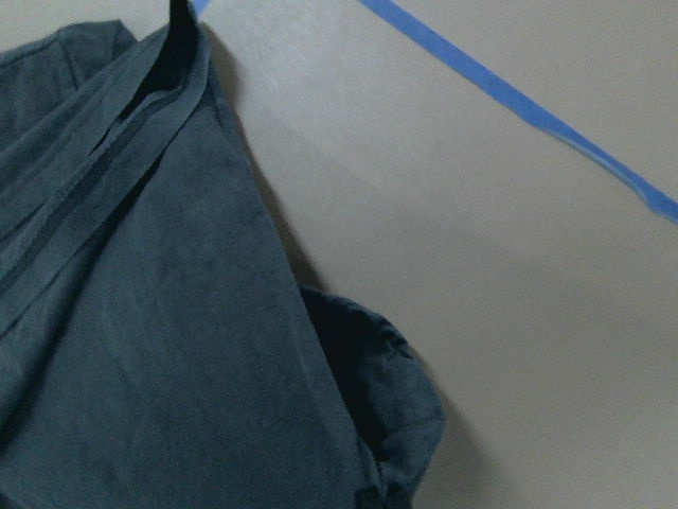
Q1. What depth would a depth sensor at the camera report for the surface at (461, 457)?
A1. around 9.1 in

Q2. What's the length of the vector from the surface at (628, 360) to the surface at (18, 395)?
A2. around 12.1 in

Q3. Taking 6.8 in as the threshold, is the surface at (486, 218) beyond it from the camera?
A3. yes

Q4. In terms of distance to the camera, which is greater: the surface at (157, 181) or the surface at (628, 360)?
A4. the surface at (157, 181)

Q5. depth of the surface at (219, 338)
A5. around 9.6 in

